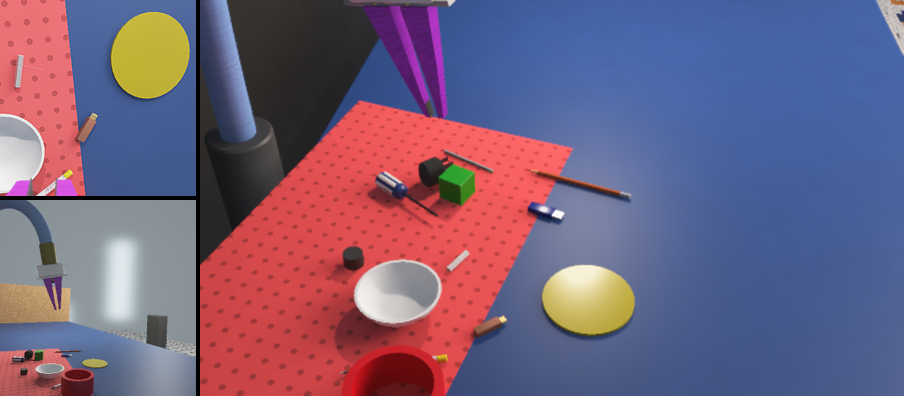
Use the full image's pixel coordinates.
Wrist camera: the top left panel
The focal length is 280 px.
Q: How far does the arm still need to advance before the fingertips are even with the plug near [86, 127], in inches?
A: Approx. 8.7in.
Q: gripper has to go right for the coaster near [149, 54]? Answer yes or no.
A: Yes.
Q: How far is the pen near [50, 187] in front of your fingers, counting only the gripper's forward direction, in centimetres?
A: Approx. 20.7cm.
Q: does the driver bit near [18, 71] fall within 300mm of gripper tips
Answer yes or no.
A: Yes.
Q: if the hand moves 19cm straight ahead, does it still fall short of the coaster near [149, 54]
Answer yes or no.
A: Yes.
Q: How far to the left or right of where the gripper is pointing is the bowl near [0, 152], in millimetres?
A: Left: 69mm.
